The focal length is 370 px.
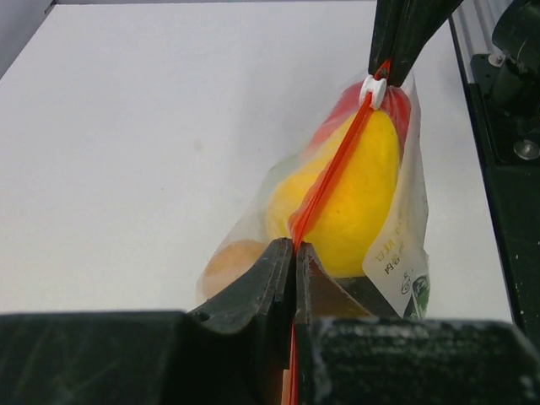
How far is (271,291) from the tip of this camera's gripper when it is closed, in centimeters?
5.9

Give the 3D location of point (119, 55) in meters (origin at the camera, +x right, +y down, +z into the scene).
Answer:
(-0.238, -0.235, 0.609)

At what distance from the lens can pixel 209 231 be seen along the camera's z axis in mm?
415

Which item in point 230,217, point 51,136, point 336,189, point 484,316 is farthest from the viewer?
point 51,136

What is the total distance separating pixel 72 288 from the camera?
401mm

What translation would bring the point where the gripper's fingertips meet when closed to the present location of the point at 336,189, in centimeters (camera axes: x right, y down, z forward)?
(1.9, -2.4, 1.4)

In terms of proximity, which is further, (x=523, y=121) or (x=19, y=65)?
(x=19, y=65)

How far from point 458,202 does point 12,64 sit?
708 mm

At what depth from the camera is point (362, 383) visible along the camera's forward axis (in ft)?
0.095

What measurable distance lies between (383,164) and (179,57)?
0.506m

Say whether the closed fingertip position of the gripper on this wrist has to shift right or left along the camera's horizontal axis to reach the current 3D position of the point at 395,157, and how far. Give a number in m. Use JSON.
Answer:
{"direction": "right", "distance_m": 0.051}

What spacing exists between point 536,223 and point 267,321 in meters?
0.408

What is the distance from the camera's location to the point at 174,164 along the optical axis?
47.2 cm

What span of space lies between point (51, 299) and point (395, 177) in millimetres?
381

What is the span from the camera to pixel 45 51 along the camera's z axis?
25.08 inches

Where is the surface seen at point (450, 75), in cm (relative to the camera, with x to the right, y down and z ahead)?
(25.6, -18.1, 49.7)

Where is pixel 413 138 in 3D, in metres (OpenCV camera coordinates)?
(0.075, -0.034, 0.186)

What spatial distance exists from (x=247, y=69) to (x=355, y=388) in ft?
1.867

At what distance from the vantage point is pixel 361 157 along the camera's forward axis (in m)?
0.170

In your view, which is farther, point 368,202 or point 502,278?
point 502,278

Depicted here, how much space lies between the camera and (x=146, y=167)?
1.565 feet

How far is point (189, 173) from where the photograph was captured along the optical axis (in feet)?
1.518

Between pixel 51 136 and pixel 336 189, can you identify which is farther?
pixel 51 136

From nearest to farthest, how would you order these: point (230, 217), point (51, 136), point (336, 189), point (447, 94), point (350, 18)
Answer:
point (336, 189)
point (230, 217)
point (447, 94)
point (51, 136)
point (350, 18)

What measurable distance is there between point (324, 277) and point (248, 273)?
0.021 m

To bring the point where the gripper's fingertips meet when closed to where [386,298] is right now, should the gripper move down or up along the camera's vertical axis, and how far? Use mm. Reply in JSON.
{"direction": "down", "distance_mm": 27}

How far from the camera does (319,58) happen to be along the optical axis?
0.548 metres
